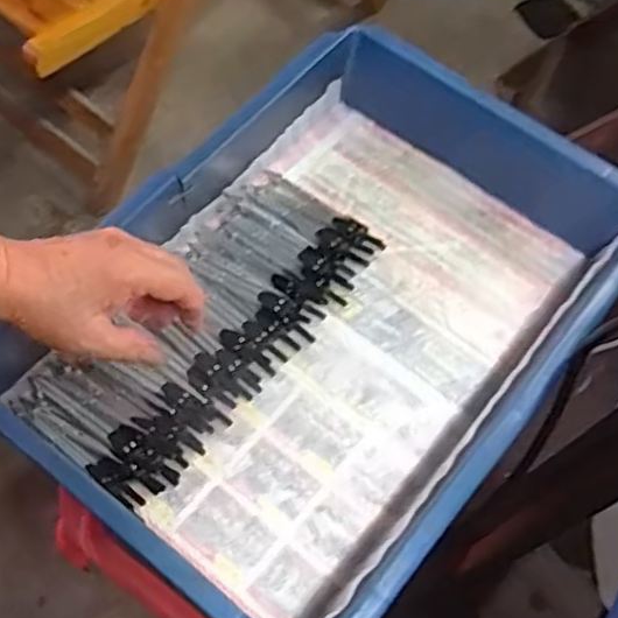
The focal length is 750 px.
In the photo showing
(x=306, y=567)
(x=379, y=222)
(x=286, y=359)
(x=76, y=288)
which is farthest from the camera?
(x=379, y=222)

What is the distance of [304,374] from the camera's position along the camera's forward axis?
54.1 centimetres

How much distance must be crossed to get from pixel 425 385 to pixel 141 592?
0.392m

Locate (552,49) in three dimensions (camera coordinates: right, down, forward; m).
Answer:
(0.366, -0.391, 1.269)

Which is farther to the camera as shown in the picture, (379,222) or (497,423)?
(379,222)

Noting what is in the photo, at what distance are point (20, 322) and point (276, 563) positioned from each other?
0.738ft

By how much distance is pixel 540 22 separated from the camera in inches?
59.10

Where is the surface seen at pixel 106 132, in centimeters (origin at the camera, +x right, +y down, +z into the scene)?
(-29.3, -25.4, 108.8)

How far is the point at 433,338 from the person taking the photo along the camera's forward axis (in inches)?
22.60

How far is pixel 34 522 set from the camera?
903 mm

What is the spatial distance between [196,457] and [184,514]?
4.0 cm

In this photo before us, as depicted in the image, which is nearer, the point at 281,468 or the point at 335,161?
the point at 281,468

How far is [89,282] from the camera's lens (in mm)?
384

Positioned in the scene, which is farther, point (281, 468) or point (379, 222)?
point (379, 222)

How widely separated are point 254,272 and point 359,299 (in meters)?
0.082

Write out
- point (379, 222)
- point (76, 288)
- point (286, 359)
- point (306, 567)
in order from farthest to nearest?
point (379, 222) → point (286, 359) → point (306, 567) → point (76, 288)

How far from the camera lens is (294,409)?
0.527 meters

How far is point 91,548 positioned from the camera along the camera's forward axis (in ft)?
2.461

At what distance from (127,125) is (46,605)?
2.239 ft

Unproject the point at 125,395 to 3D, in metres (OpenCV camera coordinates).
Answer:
(-0.125, 0.059, 0.496)

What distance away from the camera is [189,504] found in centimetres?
47.8

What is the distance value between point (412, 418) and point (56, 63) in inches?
24.60

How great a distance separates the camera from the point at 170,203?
0.534 m
